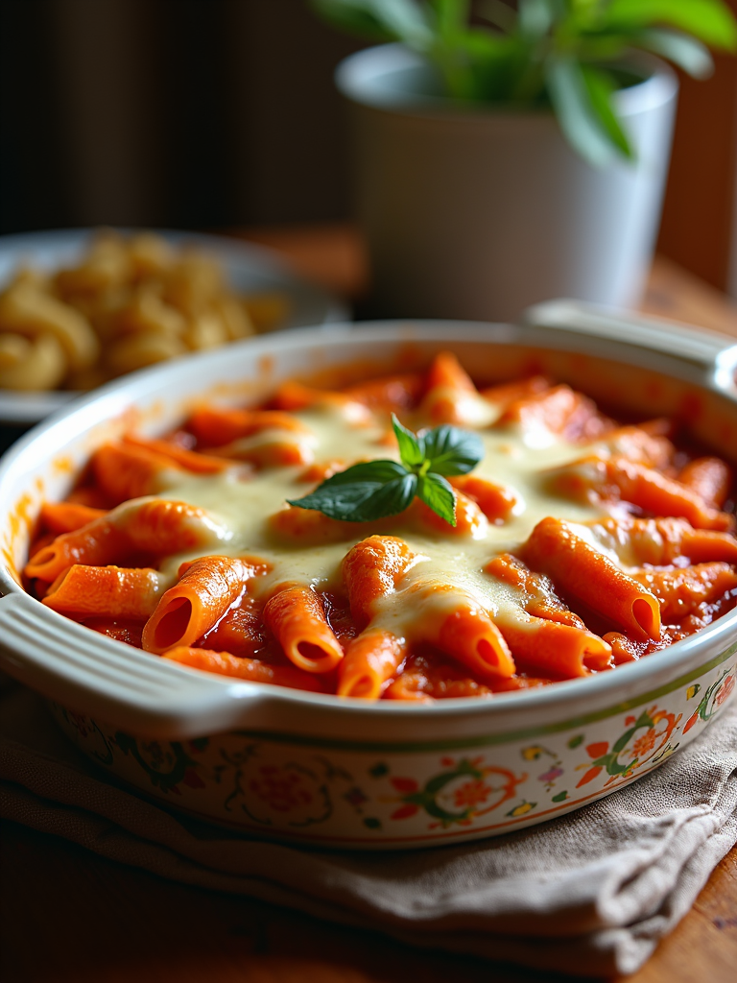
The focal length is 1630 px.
At its longest, the white planter pot measures roughly 5 inches.
In real life, the penne pasta at (244, 668) is about 2 inches long.
From the lens, the basil sprig is about 20 inches away.
